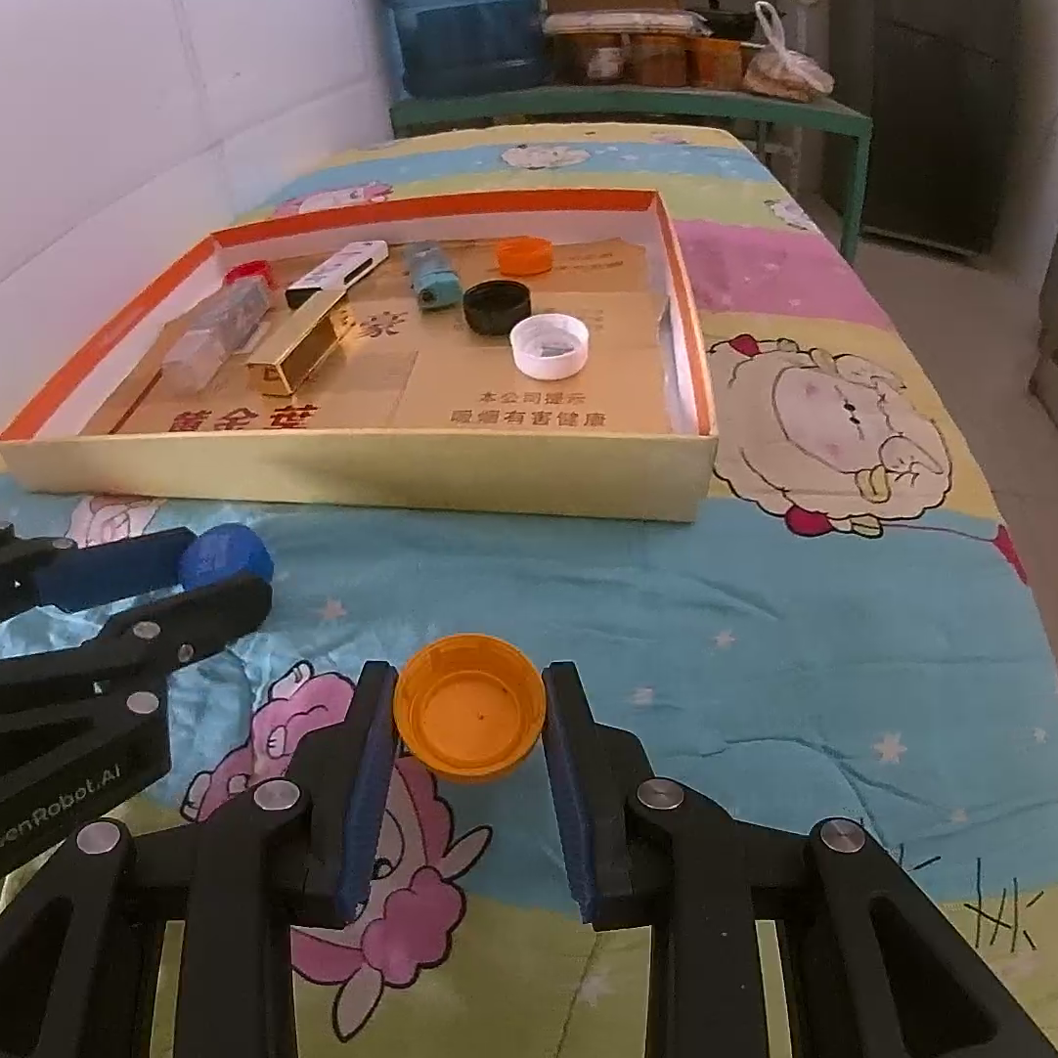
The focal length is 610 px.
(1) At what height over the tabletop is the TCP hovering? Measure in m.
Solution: 0.020 m
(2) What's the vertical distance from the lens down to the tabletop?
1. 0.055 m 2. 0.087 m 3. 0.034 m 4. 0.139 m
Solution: 4. 0.139 m
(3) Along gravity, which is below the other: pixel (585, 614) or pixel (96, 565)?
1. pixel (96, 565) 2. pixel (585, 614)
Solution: 2. pixel (585, 614)
